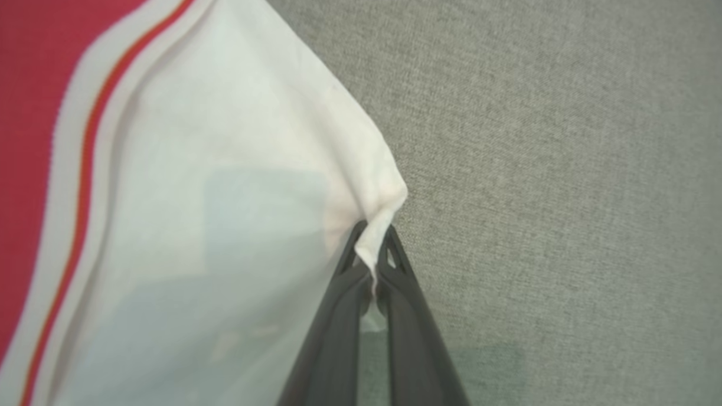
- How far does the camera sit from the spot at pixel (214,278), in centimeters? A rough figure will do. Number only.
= 9
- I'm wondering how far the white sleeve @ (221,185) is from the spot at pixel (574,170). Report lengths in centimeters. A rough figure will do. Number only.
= 14
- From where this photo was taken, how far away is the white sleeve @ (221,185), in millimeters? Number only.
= 90
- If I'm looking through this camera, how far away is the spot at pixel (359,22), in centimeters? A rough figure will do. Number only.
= 10
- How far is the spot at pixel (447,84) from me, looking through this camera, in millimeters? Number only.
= 109
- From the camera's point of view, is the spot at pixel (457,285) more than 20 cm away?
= No.
